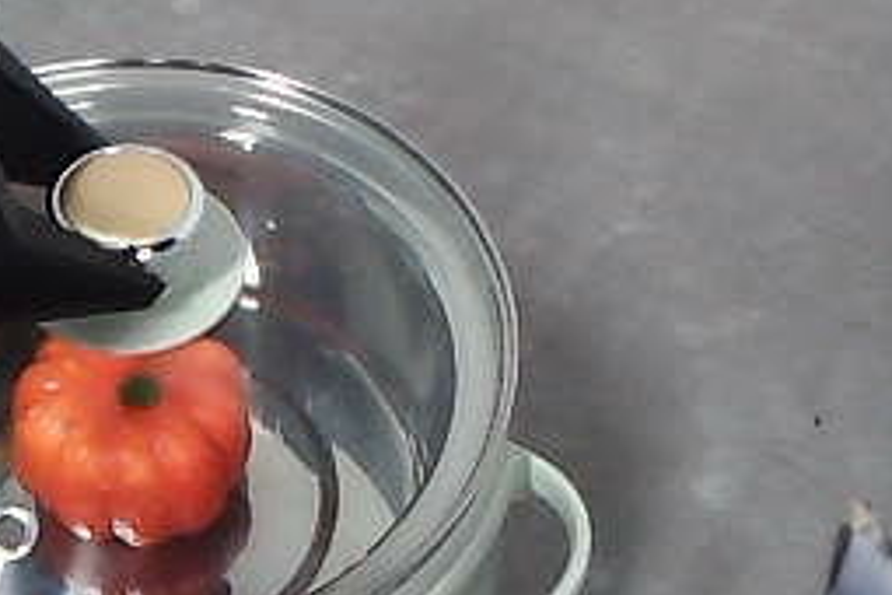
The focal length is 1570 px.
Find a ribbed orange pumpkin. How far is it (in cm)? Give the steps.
Location: (131, 428)
Edges: (8, 442), (250, 442)
Size in pixels = 250 − 8 = 242 px
Physical size ≈ 8.1 cm
Distance from the camera = focal length × physical size ÷ size in pixels = 1570 × 8.1 ÷ 242 = 52.5 cm
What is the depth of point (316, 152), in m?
0.543
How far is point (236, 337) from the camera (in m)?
0.588
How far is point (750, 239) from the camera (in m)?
0.704
